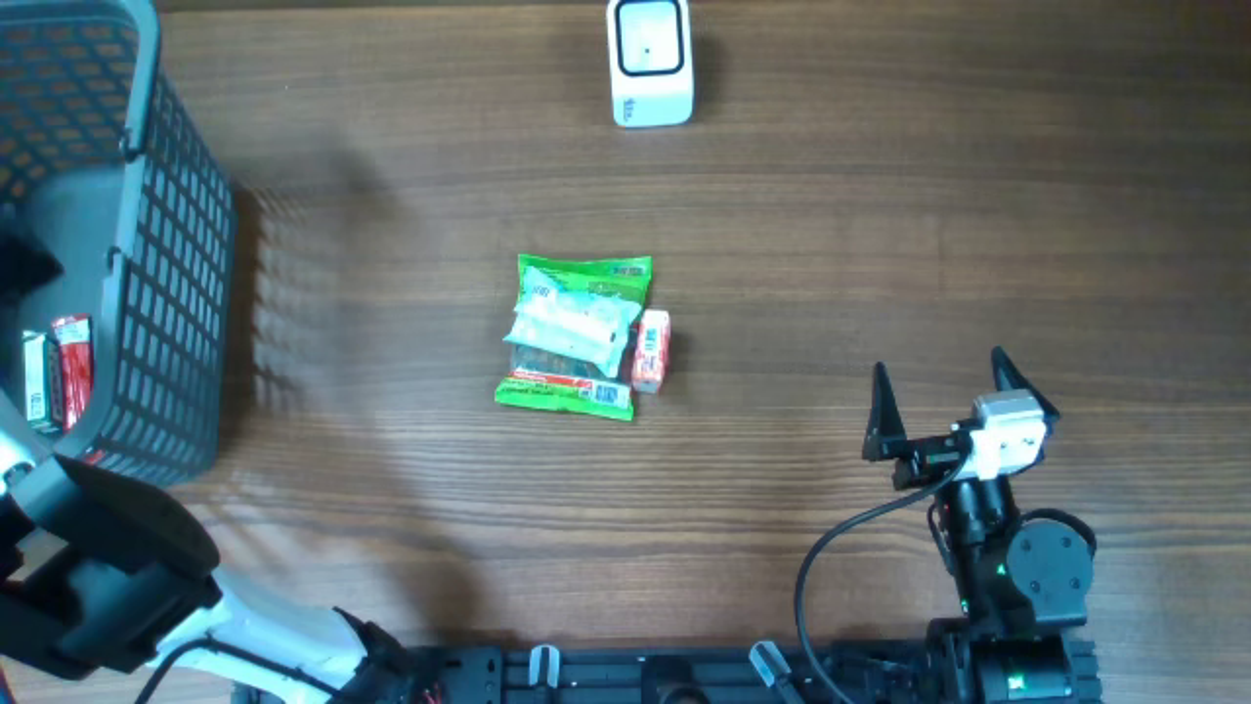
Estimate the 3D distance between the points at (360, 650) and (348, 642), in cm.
1.3
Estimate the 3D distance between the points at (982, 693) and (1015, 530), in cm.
12.6
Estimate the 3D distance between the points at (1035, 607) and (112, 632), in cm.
54.9
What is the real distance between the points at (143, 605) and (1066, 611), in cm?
55.3
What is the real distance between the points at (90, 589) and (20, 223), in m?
0.366
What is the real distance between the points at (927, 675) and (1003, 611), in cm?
11.2
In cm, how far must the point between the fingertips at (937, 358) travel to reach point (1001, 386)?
5.7
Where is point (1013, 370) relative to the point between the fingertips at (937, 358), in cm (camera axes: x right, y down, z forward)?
5.3, 0.9, -2.4
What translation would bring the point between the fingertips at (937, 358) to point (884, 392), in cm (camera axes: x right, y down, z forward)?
-5.1, 2.6, -2.5
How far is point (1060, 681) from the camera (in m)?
0.627
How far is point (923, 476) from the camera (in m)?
0.693
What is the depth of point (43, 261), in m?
0.682
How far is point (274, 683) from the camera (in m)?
0.611
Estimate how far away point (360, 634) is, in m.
0.698
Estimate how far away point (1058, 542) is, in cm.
59.3
